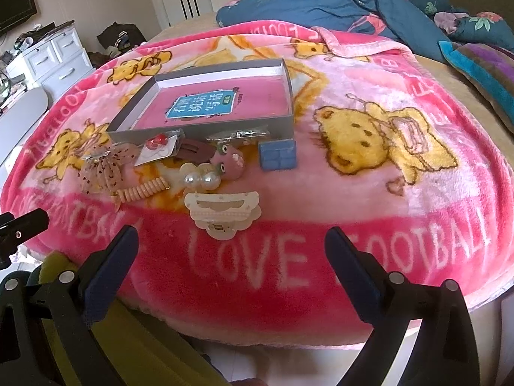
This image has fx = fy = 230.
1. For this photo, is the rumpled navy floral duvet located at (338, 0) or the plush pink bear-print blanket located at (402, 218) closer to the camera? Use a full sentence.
Of the rumpled navy floral duvet located at (338, 0) and the plush pink bear-print blanket located at (402, 218), the one in front from the camera's view is the plush pink bear-print blanket.
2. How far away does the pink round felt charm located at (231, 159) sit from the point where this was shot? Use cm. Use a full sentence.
The distance from the camera to the pink round felt charm located at (231, 159) is 26 cm.
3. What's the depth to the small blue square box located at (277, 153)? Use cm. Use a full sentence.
The small blue square box located at (277, 153) sits 26 cm from the camera.
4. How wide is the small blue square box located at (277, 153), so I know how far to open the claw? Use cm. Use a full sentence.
Measured across, the small blue square box located at (277, 153) comes to 4 cm.
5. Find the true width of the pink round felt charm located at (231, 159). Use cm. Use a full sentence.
The width across the pink round felt charm located at (231, 159) works out to 4 cm.
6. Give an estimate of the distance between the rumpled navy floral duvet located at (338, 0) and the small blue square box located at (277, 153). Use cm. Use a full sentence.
The distance separating the rumpled navy floral duvet located at (338, 0) and the small blue square box located at (277, 153) is roughly 62 cm.
